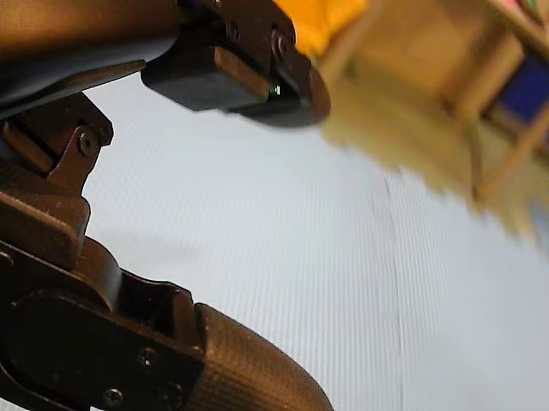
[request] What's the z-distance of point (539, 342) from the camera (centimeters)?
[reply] 48.9 cm
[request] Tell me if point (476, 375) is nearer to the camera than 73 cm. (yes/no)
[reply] Yes
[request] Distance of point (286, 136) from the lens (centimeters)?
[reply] 54.6 cm
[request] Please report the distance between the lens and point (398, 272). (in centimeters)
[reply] 46.4 cm
